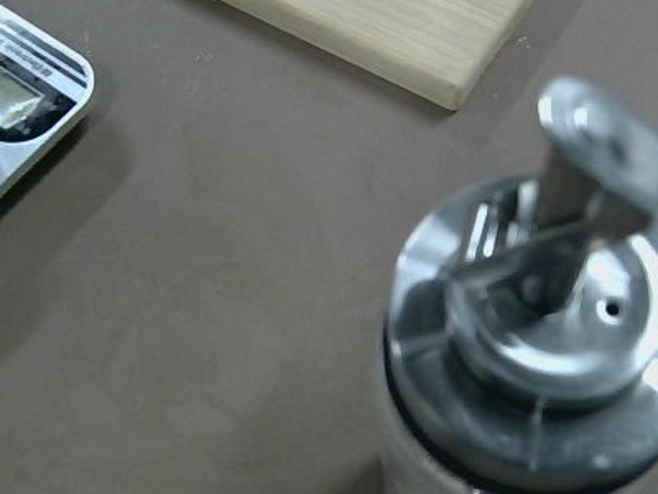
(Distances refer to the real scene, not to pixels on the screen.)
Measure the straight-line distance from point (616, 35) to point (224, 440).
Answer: The real-world distance between point (616, 35) and point (224, 440) is approximately 0.245 metres.
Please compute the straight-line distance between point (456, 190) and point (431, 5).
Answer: The vector from point (456, 190) to point (431, 5) has a length of 0.086 metres.
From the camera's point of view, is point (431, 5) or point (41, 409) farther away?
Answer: Of point (41, 409) and point (431, 5), the camera is farther from point (431, 5).
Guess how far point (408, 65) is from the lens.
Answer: From the lens, point (408, 65) is about 0.325 metres away.
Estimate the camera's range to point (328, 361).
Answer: Looking through the camera, point (328, 361) is about 0.286 metres away.
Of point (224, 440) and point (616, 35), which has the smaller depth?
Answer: When point (224, 440) and point (616, 35) are compared by distance to the camera, the closer is point (224, 440).
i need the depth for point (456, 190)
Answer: The camera's distance to point (456, 190) comes out to 0.313 metres.
